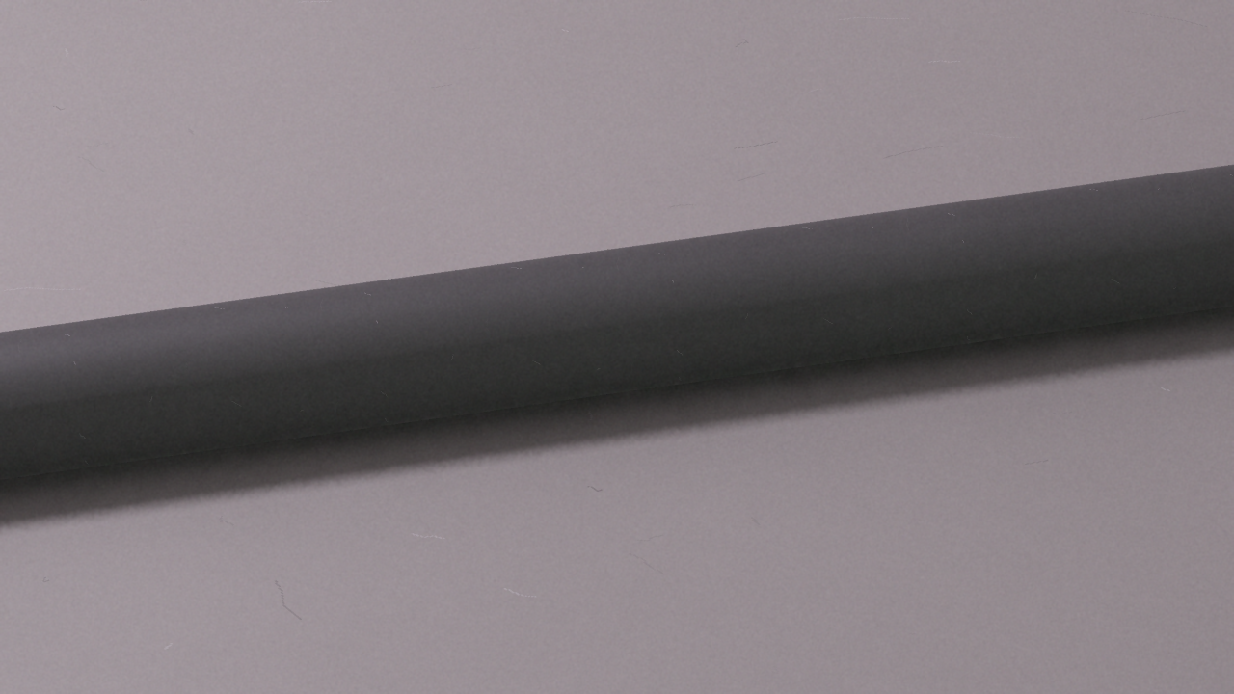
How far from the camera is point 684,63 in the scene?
101.6 cm

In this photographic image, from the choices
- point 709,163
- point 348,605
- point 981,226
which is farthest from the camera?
point 709,163

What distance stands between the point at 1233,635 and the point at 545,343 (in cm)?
13.2

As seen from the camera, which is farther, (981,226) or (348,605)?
(981,226)

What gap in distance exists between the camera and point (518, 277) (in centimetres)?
88.4

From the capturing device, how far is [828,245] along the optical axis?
892 mm

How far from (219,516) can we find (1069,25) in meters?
0.24

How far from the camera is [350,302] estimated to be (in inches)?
34.58

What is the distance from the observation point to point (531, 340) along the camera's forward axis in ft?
2.89

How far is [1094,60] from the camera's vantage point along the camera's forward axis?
1.01m

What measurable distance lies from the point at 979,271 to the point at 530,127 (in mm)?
130

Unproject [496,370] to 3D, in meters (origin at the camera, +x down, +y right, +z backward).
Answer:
(0.004, -0.020, -0.880)

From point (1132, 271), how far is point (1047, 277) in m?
0.01

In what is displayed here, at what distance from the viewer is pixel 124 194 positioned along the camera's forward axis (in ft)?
3.20

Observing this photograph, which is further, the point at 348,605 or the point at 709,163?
the point at 709,163

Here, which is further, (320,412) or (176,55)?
(176,55)

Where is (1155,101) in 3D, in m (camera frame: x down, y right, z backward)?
(-0.047, 0.102, -0.993)

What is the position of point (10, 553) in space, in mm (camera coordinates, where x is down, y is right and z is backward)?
(34, -100, -859)

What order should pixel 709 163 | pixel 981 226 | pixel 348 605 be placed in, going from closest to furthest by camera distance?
pixel 348 605
pixel 981 226
pixel 709 163

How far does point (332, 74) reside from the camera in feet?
3.34

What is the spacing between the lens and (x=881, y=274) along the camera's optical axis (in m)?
0.89

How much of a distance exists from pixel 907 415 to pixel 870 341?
15 millimetres

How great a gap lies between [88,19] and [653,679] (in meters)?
0.28
